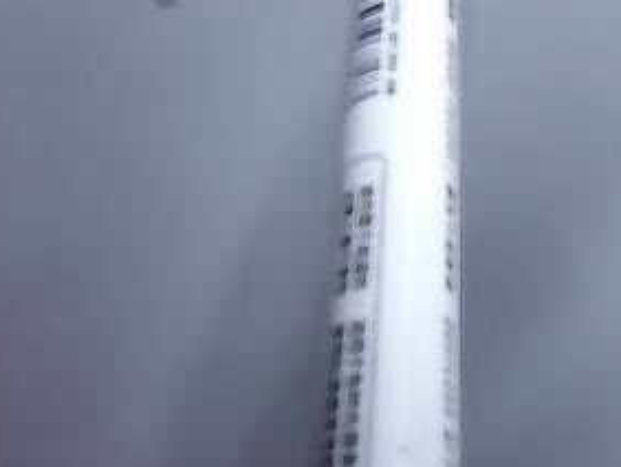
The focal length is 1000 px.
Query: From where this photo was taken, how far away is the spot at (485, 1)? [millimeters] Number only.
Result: 181
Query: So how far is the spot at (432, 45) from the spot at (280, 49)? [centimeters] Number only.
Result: 8.9
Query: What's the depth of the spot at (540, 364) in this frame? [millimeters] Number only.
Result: 249
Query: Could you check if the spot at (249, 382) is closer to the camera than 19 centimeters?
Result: No.
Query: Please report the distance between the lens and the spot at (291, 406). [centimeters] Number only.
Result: 31.5
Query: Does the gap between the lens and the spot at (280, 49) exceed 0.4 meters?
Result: No.
